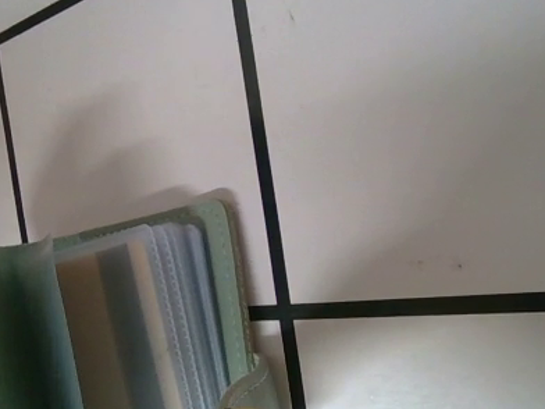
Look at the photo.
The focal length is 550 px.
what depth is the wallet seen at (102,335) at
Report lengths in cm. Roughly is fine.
Looks like 15 cm.
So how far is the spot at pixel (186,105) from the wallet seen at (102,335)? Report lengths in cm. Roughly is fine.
Around 7 cm, point to point.
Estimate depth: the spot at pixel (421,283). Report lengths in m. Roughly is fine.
I'd estimate 0.12 m.
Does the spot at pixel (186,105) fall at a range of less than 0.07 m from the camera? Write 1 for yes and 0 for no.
0
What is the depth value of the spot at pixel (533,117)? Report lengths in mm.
Its depth is about 111 mm.
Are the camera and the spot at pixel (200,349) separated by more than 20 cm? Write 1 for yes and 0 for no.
0
